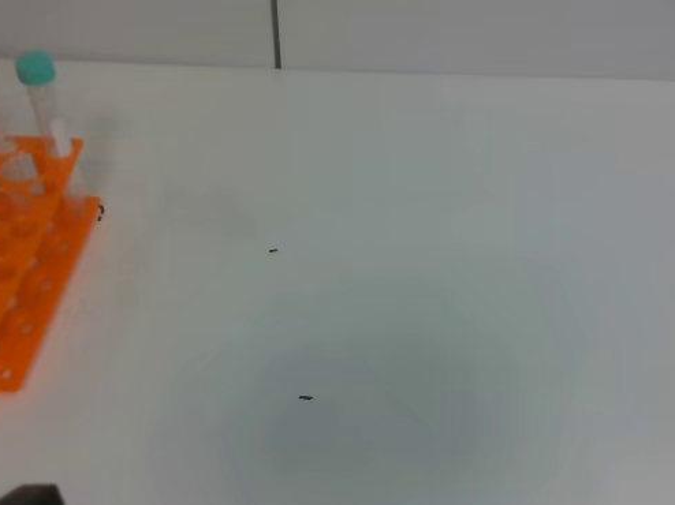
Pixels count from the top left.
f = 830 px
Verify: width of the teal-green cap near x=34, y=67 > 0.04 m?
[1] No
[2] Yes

[1]

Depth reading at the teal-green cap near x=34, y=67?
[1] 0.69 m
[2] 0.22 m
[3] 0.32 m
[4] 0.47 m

[4]

